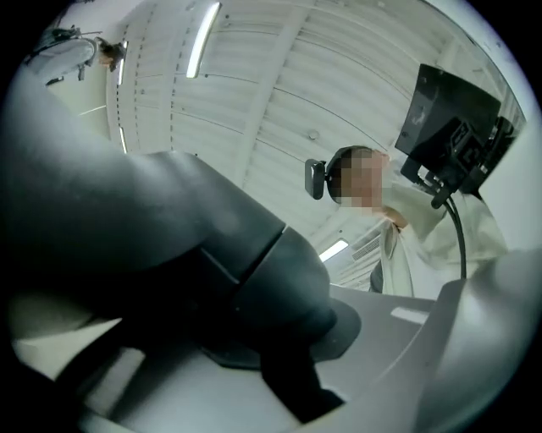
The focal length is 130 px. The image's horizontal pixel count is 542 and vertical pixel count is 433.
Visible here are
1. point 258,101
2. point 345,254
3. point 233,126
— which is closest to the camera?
point 258,101

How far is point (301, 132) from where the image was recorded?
1427 millimetres

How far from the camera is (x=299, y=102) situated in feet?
3.987

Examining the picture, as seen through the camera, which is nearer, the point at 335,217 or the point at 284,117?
the point at 284,117

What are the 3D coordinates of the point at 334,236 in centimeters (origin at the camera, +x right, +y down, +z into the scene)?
(119.9, 40.7, 219.0)

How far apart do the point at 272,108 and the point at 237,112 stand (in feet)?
1.720

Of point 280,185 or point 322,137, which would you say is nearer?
point 322,137

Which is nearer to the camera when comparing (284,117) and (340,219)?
(284,117)

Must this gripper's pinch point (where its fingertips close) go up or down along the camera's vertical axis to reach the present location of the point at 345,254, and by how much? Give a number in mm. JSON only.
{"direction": "down", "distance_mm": 772}

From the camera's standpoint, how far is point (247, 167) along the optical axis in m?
2.012

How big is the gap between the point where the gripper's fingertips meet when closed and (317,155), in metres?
1.766

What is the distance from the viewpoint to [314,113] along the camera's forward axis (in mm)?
1241

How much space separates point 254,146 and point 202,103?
1175 mm

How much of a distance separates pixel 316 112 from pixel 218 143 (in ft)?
5.157

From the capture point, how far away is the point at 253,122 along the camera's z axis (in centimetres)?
145.7

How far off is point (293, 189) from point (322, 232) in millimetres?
971

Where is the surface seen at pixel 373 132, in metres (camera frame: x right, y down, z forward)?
(1.224, -0.978, 1.111)

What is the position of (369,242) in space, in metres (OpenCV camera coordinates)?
(1.788, 0.502, 1.923)

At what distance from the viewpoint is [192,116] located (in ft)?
5.566

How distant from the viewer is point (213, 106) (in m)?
1.512

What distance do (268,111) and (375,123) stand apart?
4.363 feet

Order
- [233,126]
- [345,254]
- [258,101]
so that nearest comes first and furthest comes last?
[258,101] → [233,126] → [345,254]

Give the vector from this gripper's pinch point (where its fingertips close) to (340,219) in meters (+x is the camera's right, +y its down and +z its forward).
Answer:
(1.156, 0.030, 1.827)

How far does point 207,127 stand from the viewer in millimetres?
1768

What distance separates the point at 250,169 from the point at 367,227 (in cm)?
220.1

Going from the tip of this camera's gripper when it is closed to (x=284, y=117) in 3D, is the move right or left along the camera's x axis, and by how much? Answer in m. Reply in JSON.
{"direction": "right", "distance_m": 0.171}

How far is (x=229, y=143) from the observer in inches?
72.66
